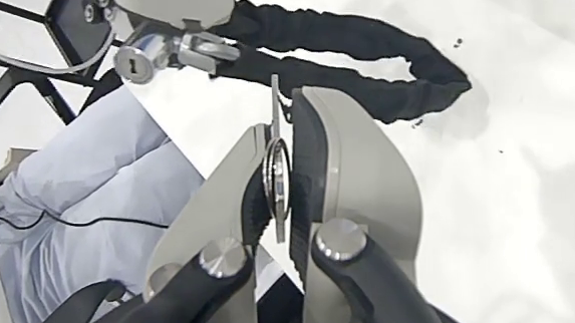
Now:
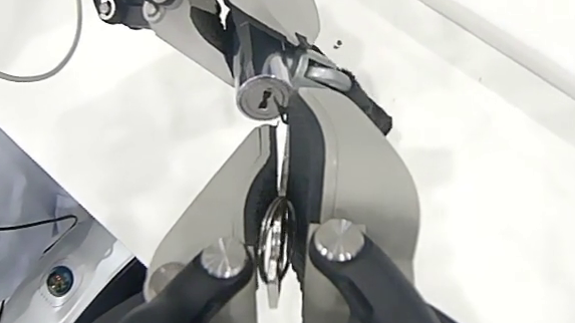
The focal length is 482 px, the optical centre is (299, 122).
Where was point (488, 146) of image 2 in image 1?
out of view
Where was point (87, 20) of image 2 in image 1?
hidden
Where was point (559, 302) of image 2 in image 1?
out of view
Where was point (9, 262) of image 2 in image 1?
hidden
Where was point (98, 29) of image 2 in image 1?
hidden
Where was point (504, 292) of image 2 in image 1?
out of view
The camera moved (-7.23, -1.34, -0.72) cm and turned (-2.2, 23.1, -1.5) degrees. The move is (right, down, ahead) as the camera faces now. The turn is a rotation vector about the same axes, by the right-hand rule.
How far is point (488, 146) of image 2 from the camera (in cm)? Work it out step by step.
Match in image 1: out of view, so can't triangulate
Depth by eye ≈ 42.6 cm
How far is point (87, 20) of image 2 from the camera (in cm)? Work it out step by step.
Match in image 1: hidden, so can't triangulate
Depth by eye ≈ 52.8 cm
